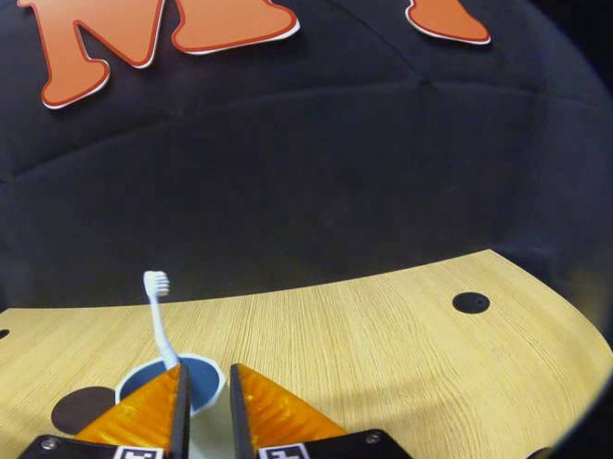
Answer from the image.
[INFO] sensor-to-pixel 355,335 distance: 34.9 centimetres
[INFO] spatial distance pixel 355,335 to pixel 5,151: 64.4 centimetres
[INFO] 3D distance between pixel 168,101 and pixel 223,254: 25.9 centimetres
